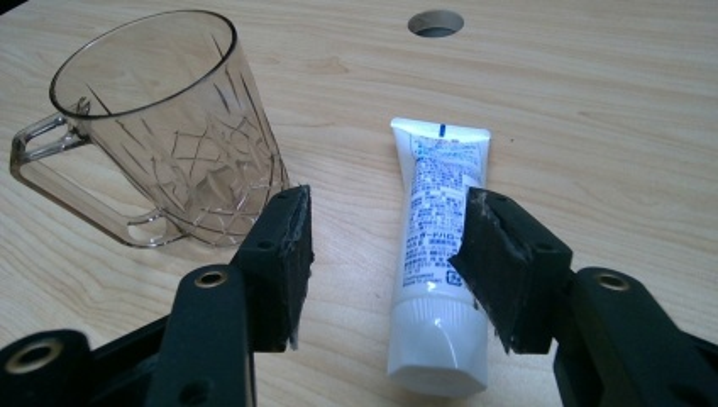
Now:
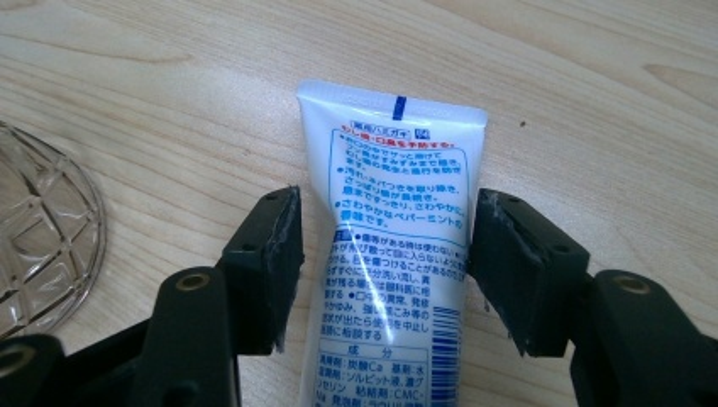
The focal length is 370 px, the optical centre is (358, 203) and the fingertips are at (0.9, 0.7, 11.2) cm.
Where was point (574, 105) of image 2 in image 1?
[541, 131]
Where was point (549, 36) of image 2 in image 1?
[522, 104]
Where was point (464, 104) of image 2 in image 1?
[477, 128]
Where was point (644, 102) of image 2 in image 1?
[581, 127]
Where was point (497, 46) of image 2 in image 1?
[493, 109]
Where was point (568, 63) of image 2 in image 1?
[534, 114]
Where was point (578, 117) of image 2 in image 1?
[543, 136]
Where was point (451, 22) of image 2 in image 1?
[467, 101]
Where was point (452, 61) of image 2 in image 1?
[469, 117]
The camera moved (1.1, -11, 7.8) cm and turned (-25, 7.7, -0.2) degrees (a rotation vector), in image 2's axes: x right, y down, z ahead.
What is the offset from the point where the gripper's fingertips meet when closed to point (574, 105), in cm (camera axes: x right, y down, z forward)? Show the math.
Same point in image 1: (541, 131)
Lens distortion: small
Corrected for the turn = (541, 131) rotated by (25, -7.7, 0.2) degrees = (512, -54)
Shift in y = -54 − 105 = -159 px
Pixels from centre = -54 − 203 = -257 px
Depth = (focal length × move down − pixels from centre × move ahead) / shift = (370 × (-11) − (-257) × 7.8) / (-159) = (-4070 − (-2004.6)) / (-159) = -2065.4 / (-159) = 13.0 cm
Right of the camera = (x − centre x) × depth / focal length = (574 − 358) × 13.0 / 370 = 7.6 cm
Down from the camera = (y − centre y) × depth / focal length = (105 − 203) × 13.0 / 370 = -3.4 cm
From the fingertips = (right, down, depth) − fingertips = (7.6, -3.4, 13.0) − (0.9, 0.7, 11.2) = (6.7, -4.1, 1.8) cm
Would closing now pinch that exact spot? no
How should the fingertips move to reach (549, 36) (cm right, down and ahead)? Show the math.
Same point in image 1: (522, 104)
Lens distortion: small
Corrected for the turn = (522, 104) rotated by (25, -7.7, 0.2) degrees = (498, -94)
Shift in y = -94 − 36 = -130 px
Pixels from centre = -94 − 203 = -297 px
Depth = (focal length × move down − pixels from centre × move ahead) / shift = (370 × (-11) − (-297) × 7.8) / (-130) = (-4070 − (-2316.6)) / (-130) = -1753.4 / (-130) = 13.5 cm
Right of the camera ≈ 7.1 cm
Down from the camera ≈ -6.2 cm
From the fingertips = (right, down, depth) − fingertips = (7.1, -6.2, 13.5) − (0.9, 0.7, 11.2) = (6.2, -6.9, 2.3) cm
Would closing now pinch that exact spot? no
